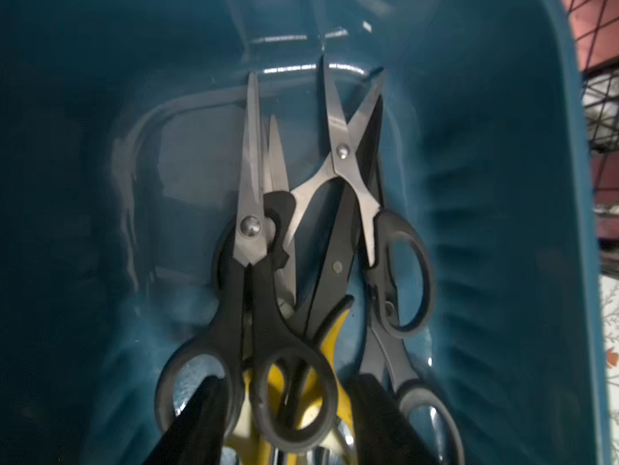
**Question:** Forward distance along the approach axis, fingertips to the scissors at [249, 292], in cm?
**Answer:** 2.6

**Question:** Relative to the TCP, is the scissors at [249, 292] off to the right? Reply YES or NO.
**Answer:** NO

